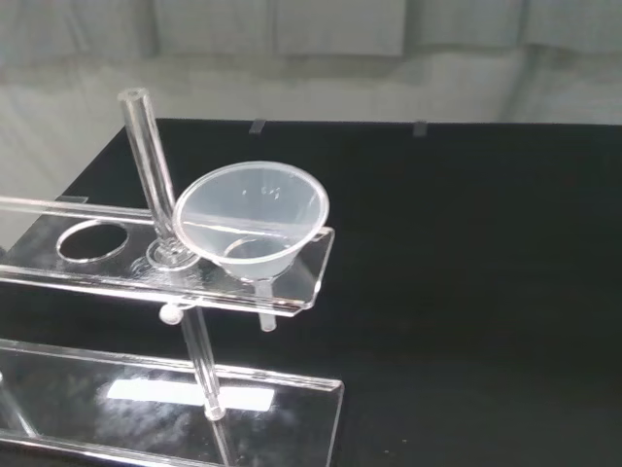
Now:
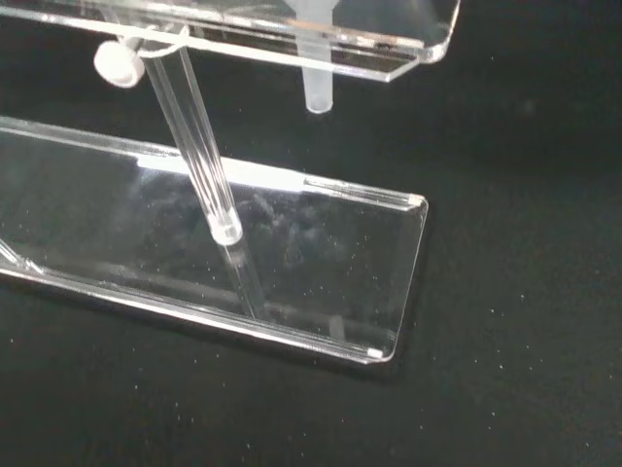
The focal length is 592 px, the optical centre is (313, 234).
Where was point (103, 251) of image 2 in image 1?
[132, 431]
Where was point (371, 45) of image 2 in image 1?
[284, 303]
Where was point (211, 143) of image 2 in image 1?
[209, 353]
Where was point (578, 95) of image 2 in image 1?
[436, 313]
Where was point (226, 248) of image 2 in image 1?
[214, 422]
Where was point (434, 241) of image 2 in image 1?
[349, 409]
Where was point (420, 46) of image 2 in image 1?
[302, 303]
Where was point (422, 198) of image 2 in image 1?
[340, 382]
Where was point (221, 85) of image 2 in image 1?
[209, 316]
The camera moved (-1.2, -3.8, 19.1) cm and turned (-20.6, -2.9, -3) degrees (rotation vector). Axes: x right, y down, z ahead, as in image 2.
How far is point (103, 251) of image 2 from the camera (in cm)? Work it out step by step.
Same point in image 1: (132, 431)
Lens distortion: small
Without the rotation = (132, 431) rotated by (20.6, 2.9, 3) degrees = (168, 202)
Parallax in x = 168 - 103 = 65 px
Pixels from centre = 168 - 313 = -145 px
Depth = (focal length * move right - pixels from centre * move ahead) / parallax = (592 * (-1.2) - (-145) * 19.1) / 65 = (-710.4 - (-2769.5)) / 65 = 2059.1 / 65 = 31.7 cm
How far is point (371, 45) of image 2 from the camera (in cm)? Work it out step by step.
Same point in image 1: (284, 303)
Lens distortion: small
Without the rotation = (284, 303) rotated by (20.6, 2.9, 3) degrees = (316, 86)
Parallax in x = 316 - 371 = -55 px
Pixels from centre = 316 - 313 = 3 px
Depth = (focal length * move right - pixels from centre * move ahead) / parallax = (592 * (-1.2) - 3 * 19.1) / (-55) = (-710.4 - 57.3) / (-55) = -767.7 / (-55) = 14.0 cm
